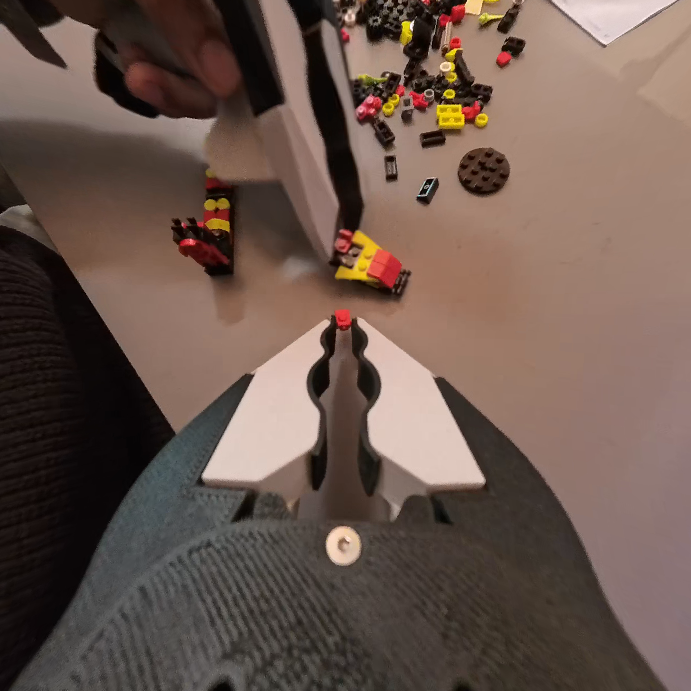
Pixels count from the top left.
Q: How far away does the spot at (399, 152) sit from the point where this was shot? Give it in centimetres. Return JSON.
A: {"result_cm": 19.6}
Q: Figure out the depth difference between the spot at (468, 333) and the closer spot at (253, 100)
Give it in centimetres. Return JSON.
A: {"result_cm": 6.0}
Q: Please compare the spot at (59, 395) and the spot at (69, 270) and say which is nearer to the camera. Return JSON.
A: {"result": "spot at (59, 395)"}
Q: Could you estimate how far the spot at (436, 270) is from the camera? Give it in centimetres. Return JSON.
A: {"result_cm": 17.7}
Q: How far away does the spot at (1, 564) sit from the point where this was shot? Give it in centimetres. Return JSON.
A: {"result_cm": 11.1}
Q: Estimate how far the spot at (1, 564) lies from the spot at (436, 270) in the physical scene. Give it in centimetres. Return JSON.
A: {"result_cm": 23.7}
